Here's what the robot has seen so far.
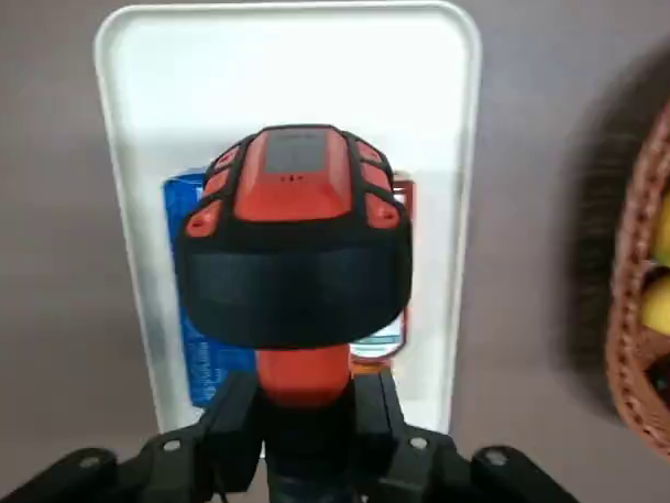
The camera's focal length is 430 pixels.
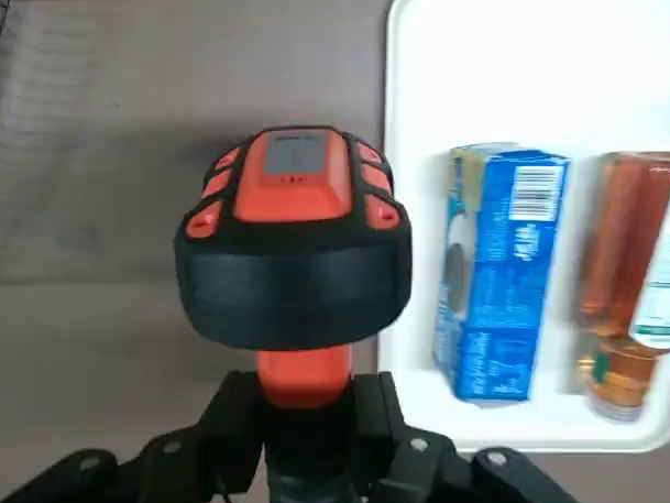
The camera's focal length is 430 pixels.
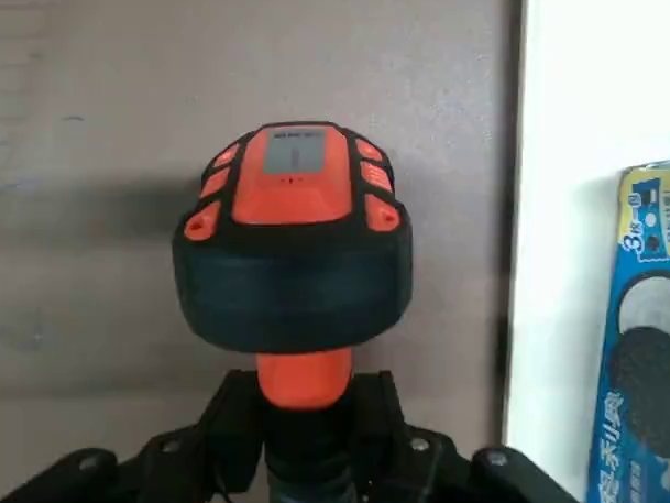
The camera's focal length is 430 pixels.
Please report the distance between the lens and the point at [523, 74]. 17.5 cm.
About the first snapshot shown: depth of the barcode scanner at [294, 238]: 9.0 cm.
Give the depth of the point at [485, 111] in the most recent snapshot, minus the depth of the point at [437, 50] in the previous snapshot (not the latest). -10.3 cm.
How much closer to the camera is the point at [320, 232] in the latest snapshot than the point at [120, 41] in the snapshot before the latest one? 19.7 cm.
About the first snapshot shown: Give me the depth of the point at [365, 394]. 12.4 cm.
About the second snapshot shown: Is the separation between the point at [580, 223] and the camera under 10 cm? No.
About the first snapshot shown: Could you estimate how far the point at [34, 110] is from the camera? 31.6 cm.
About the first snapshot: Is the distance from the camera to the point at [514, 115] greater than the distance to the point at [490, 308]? No.
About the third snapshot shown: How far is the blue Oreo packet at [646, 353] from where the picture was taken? 17.4 cm.
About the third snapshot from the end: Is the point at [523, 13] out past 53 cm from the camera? No.
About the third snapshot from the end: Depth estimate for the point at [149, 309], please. 36.2 cm.
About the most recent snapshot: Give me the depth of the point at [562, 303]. 19.7 cm.
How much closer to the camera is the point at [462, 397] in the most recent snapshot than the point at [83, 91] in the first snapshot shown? 10.3 cm.
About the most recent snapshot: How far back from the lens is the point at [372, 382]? 13.0 cm.
